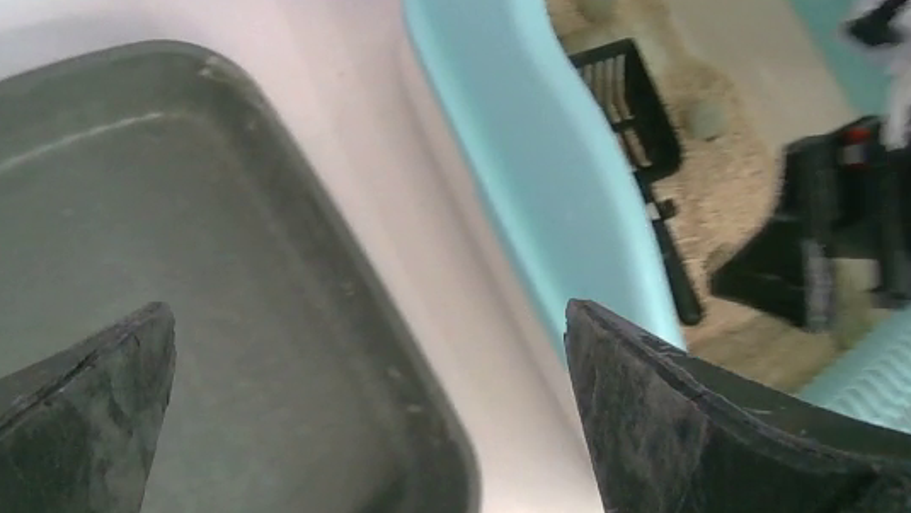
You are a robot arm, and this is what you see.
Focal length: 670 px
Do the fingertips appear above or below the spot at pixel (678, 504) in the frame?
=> Above
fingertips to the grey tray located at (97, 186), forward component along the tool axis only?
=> 20.5 cm
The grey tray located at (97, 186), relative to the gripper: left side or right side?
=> Left
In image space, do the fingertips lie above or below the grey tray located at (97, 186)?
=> Below
